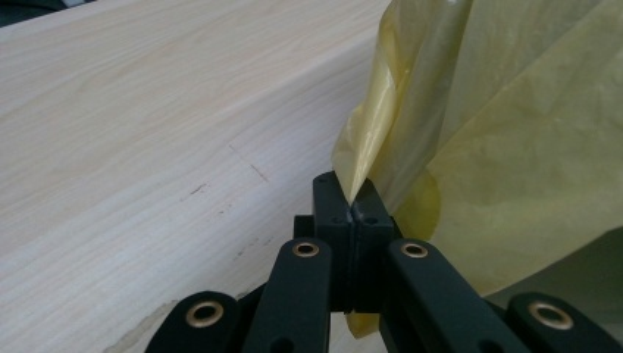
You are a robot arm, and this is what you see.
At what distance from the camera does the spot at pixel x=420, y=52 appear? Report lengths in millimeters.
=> The camera is 118 millimeters from the spot at pixel x=420, y=52.
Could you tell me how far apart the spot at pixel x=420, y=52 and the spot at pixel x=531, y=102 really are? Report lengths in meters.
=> About 0.041 meters apart.
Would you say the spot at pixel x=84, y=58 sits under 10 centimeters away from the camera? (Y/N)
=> N
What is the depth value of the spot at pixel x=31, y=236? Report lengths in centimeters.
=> Around 20.4 centimeters.
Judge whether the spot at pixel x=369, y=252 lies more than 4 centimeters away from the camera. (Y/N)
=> Y
